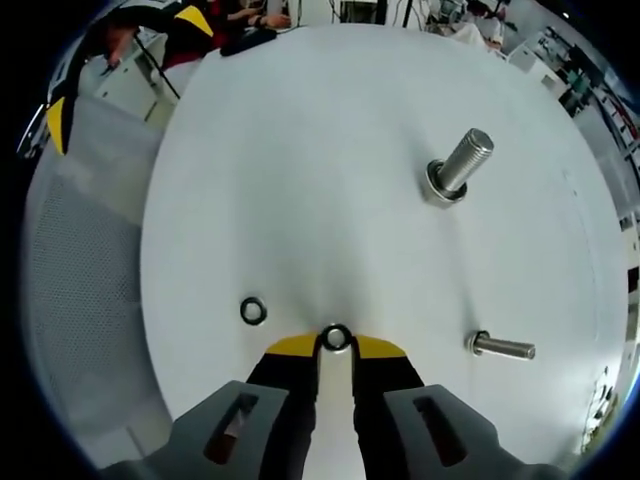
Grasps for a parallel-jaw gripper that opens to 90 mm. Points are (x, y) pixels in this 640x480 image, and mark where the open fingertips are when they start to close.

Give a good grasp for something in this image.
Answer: [[443, 146], [474, 189]]

